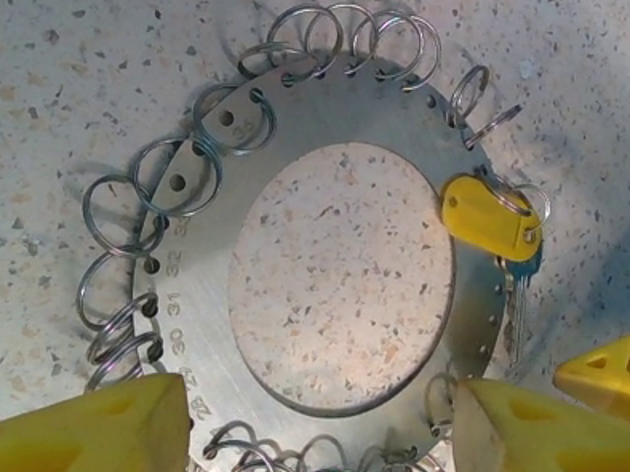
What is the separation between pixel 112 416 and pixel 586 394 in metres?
0.187

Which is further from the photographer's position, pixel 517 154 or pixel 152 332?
pixel 517 154

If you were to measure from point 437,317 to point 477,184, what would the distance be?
0.049 meters

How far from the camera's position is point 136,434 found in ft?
0.242

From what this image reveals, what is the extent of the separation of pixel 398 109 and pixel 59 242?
113mm

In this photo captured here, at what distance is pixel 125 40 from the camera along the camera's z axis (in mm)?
159

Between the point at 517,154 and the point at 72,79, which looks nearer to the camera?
the point at 72,79

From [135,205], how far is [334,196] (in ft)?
0.205

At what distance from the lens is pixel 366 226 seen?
203mm

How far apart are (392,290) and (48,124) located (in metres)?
0.118

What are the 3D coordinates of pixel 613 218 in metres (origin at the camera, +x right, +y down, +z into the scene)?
(0.129, -0.008, 0.269)

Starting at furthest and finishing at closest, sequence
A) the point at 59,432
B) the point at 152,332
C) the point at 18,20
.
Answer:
the point at 152,332 > the point at 18,20 > the point at 59,432

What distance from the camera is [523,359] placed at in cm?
24.6

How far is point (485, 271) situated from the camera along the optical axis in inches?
9.02

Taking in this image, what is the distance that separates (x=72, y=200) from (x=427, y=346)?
12.8cm

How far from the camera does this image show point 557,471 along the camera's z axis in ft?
0.222

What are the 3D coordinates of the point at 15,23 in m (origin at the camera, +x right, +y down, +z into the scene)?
(-0.073, -0.051, 0.145)

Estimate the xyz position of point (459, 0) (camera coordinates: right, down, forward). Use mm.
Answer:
(52, -84, 215)

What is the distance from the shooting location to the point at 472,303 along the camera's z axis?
22.7 centimetres

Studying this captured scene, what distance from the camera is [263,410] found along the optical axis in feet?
0.616

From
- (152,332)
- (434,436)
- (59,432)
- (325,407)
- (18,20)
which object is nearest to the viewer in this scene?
(59,432)

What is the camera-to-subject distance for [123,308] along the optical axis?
0.165 m
